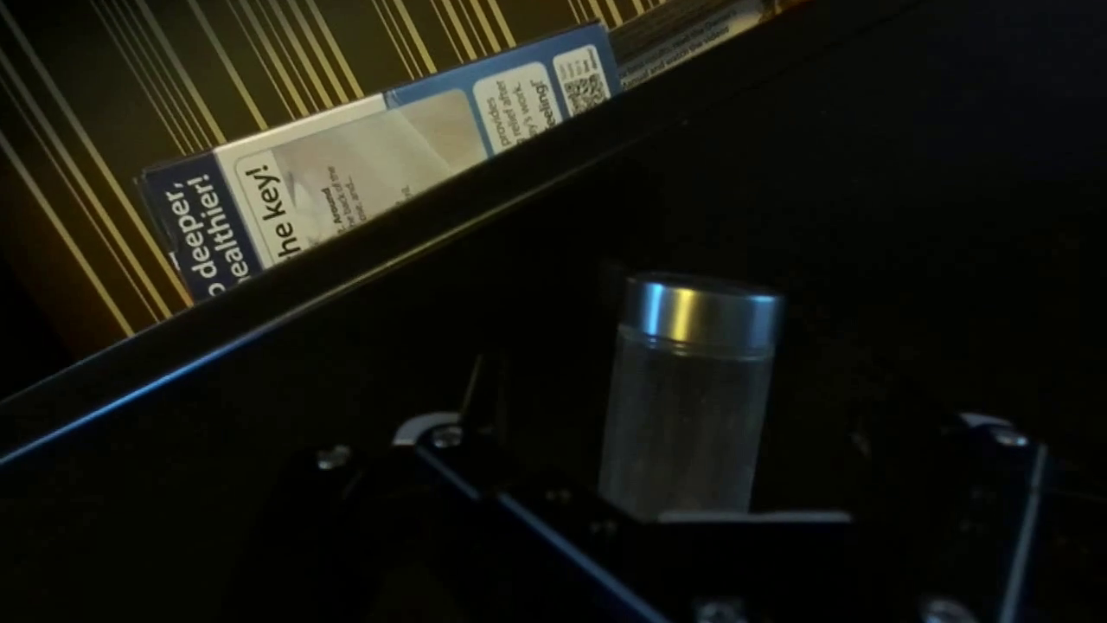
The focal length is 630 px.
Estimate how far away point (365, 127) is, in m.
0.236
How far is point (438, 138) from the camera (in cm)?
23.9
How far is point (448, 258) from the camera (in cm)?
18.8
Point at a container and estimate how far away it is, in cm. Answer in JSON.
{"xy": [690, 415], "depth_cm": 16.2}
